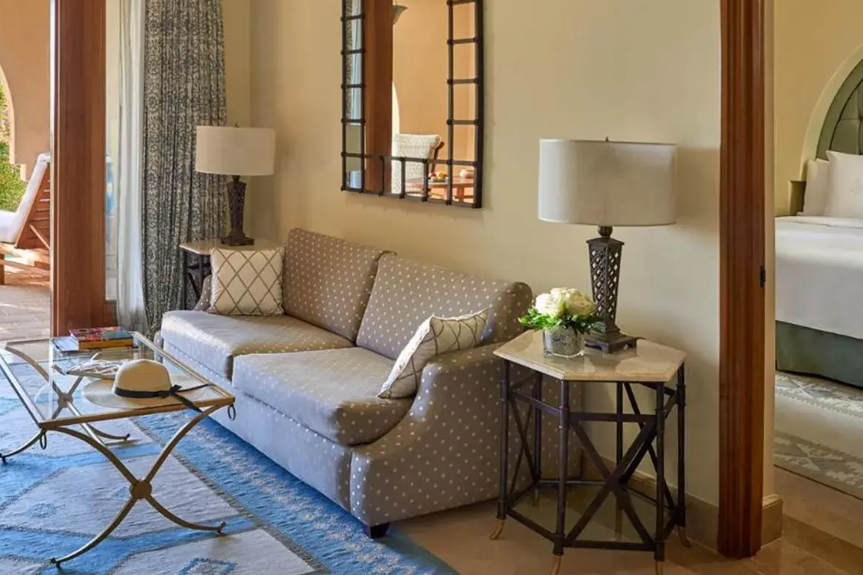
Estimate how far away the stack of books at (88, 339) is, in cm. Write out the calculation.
Endpoints: (51, 342), (133, 337)
True span ≈ 32.8 cm
Span in the image = sqrt((133 - 51)^2 + (342 - 337)^2) = 82 px
Focal length ≈ 960 px
Depth = focal length * true span / span in the image = 960 * 32.8 / 82 = 384.0 cm
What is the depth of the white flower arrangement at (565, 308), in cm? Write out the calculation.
Endpoints: (520, 317), (601, 324)
True span ≈ 25.8 cm
Span in the image = sqrt((601 - 520)^2 + (324 - 317)^2) = 81 px
Depth = focal length * true span / span in the image = 960 * 25.8 / 81 = 305.8 cm
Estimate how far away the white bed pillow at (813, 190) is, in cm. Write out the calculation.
Endpoints: (818, 158), (813, 216)
True span ≈ 41.4 cm
Span in the image = sqrt((818 - 813)^2 + (216 - 158)^2) = 58 px
Depth = focal length * true span / span in the image = 960 * 41.4 / 58 = 685.2 cm
